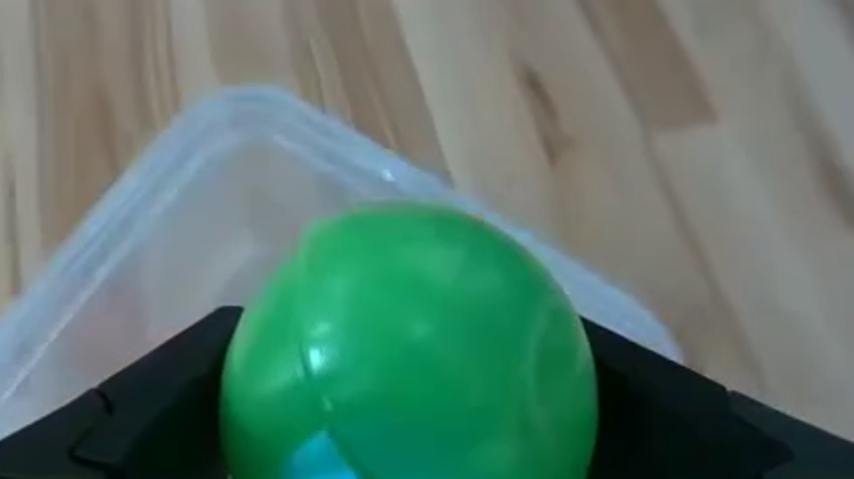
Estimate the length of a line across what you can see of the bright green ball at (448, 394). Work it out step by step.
Physical span ~ 4.5 cm
Edge pixels: (222, 394), (595, 394)
Span in pixels = 595 - 222 = 373 px
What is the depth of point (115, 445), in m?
0.061
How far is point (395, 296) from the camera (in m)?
0.074
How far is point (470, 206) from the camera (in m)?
0.256
